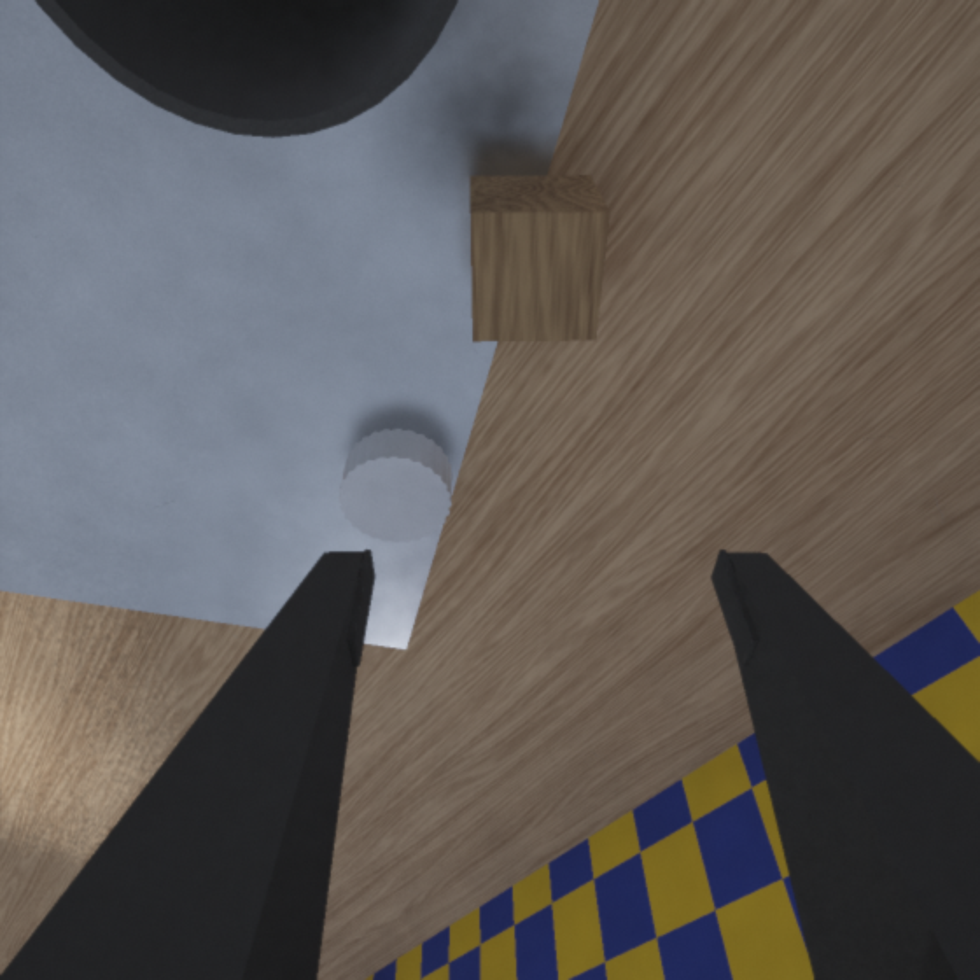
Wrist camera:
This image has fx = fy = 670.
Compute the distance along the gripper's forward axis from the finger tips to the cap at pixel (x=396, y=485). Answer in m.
Roughly 0.135 metres.
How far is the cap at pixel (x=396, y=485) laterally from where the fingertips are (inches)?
Probably 1.9 inches left.
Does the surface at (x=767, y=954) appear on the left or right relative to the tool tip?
Right for the surface at (x=767, y=954).
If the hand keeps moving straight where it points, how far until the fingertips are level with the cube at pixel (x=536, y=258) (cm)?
11.9 centimetres or so.
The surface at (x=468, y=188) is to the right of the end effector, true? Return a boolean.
false
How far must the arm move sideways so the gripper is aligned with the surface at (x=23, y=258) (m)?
Maybe 0.177 metres left.
